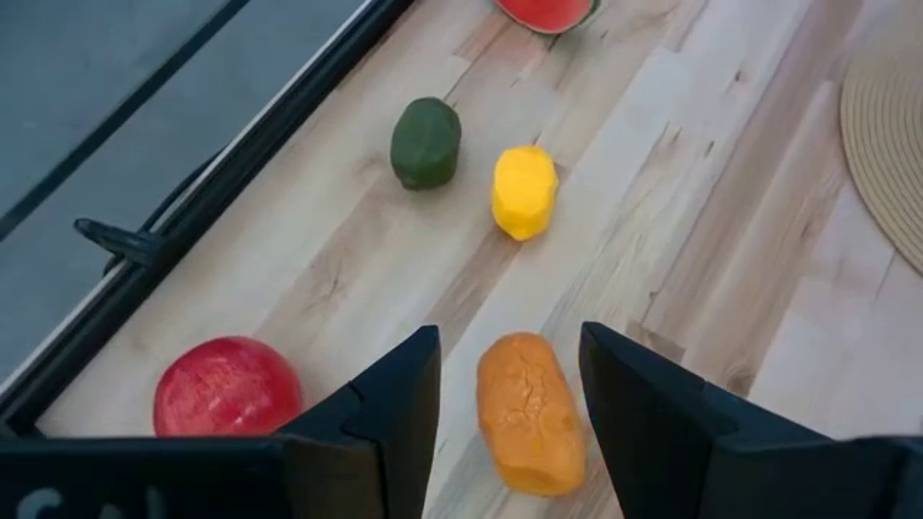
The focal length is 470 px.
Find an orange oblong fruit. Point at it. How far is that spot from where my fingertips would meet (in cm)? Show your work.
Where the fingertips would meet: pixel (509, 346), depth ≈ 11.0 cm
Orange oblong fruit: pixel (527, 410), depth ≈ 25.6 cm
Ahead = object depth - fingertip depth = 25.6 - 11.0 = 14.6 cm
Right of the fingertips ≈ 2.3 cm
Down from the fingertips ≈ 6.1 cm
Straight-line distance = sqrt(ahead^2 + right^2 + down^2) = sqrt(14.6^2 + 2.3^2 + 6.1^2) = 16.0 cm
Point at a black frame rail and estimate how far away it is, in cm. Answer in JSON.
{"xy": [72, 348], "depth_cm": 33.9}
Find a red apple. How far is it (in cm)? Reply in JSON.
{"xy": [228, 388], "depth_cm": 25.9}
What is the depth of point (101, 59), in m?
1.769
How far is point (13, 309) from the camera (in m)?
1.400
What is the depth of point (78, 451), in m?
0.036
